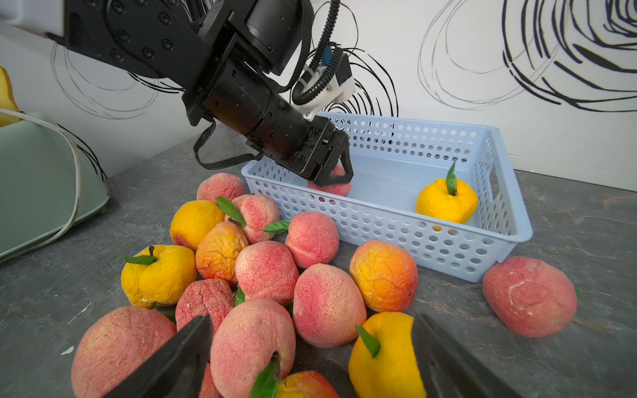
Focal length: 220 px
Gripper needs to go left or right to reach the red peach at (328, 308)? Right
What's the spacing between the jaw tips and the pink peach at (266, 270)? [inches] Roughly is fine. 5 in
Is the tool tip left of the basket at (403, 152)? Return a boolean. True
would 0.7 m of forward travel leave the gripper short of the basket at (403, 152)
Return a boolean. False
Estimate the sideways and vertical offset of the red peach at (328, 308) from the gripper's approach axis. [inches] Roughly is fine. Right by 1 in, then down by 3 in
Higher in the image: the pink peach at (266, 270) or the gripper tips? The pink peach at (266, 270)
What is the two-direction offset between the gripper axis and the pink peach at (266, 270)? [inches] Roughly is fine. Left by 2 in, then down by 3 in
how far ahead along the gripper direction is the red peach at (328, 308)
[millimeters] 63 mm
